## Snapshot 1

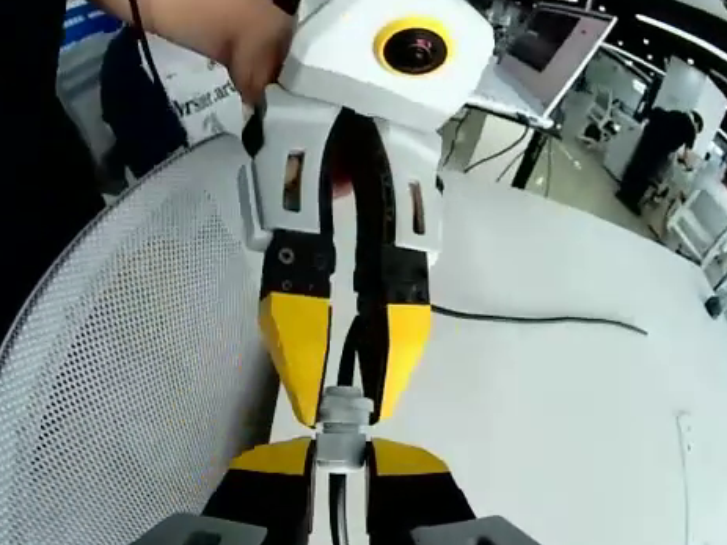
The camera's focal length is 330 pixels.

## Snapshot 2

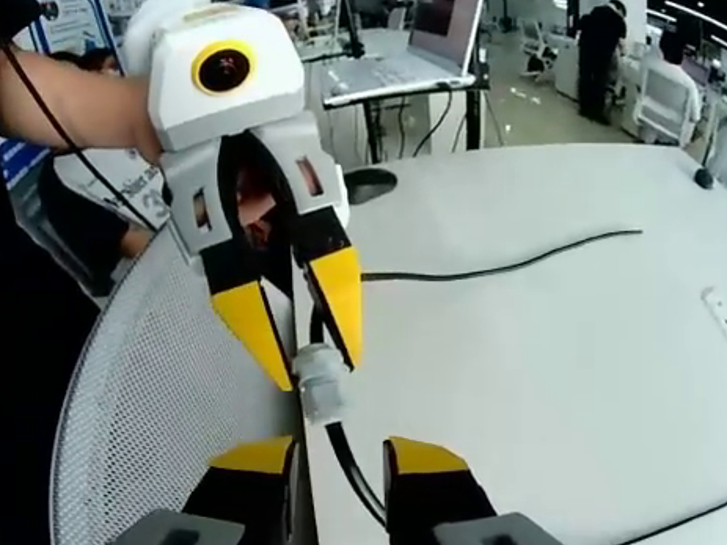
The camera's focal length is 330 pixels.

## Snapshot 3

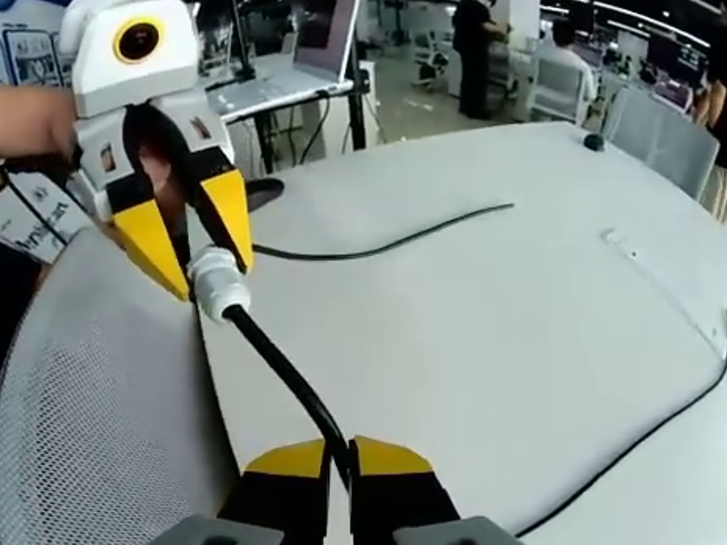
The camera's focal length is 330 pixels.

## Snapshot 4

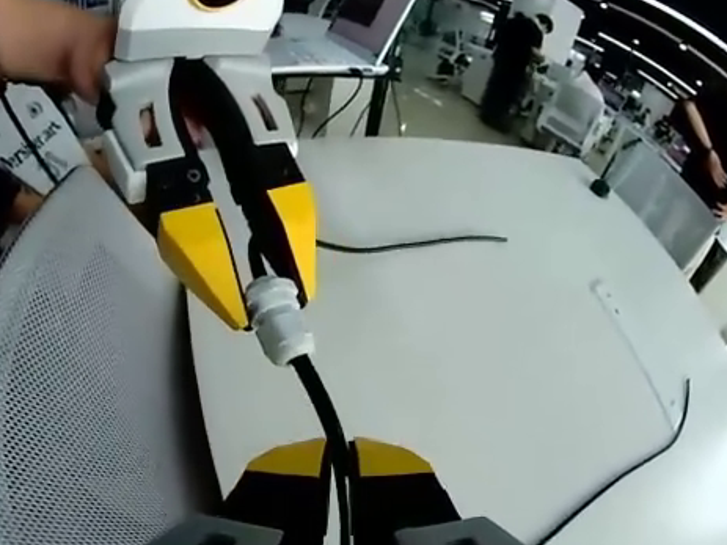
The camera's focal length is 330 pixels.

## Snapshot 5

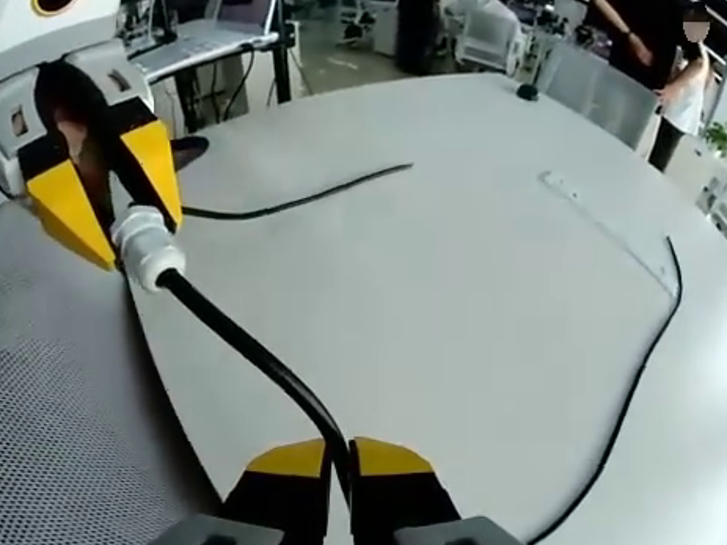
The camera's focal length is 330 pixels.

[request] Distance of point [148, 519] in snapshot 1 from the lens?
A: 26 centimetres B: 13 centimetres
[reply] B
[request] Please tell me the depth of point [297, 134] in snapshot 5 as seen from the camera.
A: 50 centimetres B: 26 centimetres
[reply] A
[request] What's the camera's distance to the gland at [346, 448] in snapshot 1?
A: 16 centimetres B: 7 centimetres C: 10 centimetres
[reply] C
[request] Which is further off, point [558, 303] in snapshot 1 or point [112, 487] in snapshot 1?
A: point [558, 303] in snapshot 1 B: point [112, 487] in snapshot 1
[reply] A
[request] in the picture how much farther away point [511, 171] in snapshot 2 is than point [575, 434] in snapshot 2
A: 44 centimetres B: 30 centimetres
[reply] B
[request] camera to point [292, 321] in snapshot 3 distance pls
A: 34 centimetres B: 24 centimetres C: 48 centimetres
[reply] A
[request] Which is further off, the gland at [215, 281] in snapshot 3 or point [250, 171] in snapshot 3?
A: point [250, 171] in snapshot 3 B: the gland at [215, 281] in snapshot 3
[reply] A
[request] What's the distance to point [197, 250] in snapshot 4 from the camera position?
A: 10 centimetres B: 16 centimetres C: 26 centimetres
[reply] A
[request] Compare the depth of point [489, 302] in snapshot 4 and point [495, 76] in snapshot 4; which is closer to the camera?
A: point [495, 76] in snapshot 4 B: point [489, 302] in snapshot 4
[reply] B
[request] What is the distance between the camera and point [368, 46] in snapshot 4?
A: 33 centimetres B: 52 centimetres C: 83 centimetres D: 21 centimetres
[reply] B
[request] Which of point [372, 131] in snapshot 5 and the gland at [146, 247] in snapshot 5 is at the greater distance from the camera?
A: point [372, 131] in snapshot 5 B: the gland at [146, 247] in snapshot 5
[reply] A
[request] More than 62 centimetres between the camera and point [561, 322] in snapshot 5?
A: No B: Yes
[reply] A
